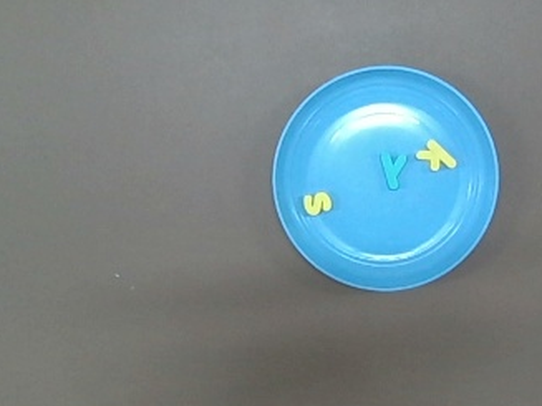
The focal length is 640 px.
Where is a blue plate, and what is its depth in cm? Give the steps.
Location: (385, 169)
Endpoints: (274, 178), (498, 178)
Apparent span = 498 - 274 = 224 px
Real span ≈ 19.6 cm
Distance from the camera = focal length · real span / apparent span = 640 · 19.6 / 224 = 56.0 cm
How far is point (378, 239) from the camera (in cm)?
58.3
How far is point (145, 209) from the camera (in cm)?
58.6
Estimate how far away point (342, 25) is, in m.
0.573
